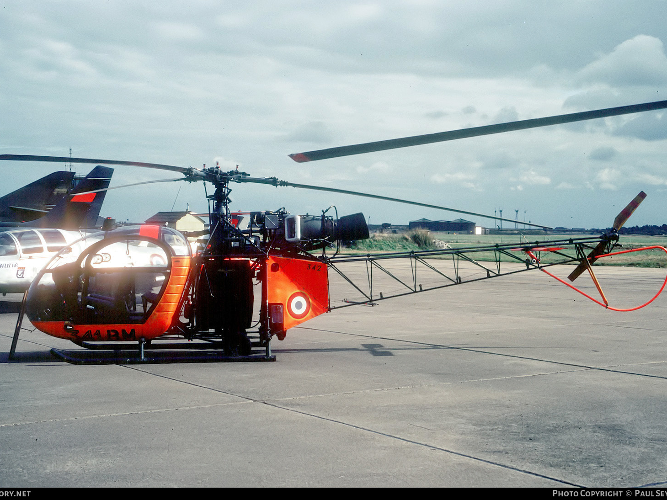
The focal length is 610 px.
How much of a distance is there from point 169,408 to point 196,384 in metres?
1.18

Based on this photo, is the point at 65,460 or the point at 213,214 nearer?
the point at 65,460

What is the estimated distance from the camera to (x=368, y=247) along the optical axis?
6333cm

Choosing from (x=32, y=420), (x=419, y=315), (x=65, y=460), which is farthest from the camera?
(x=419, y=315)

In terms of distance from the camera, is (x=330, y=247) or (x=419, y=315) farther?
(x=419, y=315)

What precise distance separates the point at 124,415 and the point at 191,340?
3548mm

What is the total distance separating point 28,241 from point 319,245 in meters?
9.24

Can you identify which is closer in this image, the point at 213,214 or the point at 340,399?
the point at 340,399

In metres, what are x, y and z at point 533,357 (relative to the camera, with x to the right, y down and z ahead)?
(3.05, 1.64, 9.30)

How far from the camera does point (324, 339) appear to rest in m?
11.3

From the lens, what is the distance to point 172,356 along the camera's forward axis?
9127 millimetres

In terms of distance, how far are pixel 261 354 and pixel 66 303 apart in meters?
2.95

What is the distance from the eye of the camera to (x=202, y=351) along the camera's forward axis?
9777mm

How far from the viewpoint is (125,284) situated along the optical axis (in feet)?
29.2

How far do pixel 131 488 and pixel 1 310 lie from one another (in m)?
13.9

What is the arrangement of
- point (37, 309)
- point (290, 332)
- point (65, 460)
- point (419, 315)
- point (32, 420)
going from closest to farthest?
point (65, 460) → point (32, 420) → point (37, 309) → point (290, 332) → point (419, 315)

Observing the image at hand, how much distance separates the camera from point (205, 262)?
30.2 ft

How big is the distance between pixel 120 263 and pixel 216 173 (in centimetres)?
491

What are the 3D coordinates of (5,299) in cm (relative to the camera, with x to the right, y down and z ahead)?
(-1012, 153, 1868)

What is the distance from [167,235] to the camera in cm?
921

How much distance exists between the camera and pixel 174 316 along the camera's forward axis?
29.3 feet

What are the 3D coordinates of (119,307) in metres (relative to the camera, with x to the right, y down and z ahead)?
(-3.11, 0.84, 8.83)

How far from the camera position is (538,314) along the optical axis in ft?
49.1
